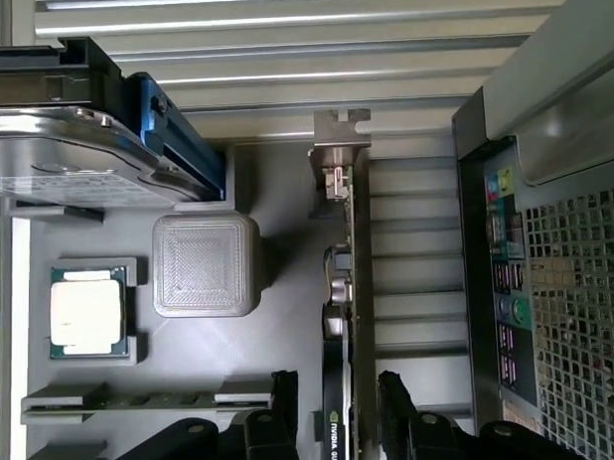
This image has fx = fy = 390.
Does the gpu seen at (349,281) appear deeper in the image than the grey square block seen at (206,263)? Yep.
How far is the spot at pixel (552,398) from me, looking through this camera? Around 18.0 cm.
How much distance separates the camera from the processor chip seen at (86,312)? Around 23.0 cm.
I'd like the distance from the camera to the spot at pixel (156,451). Around 8.2 cm.
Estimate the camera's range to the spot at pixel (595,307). Around 14.8 cm.
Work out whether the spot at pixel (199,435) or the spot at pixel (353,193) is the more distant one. The spot at pixel (353,193).
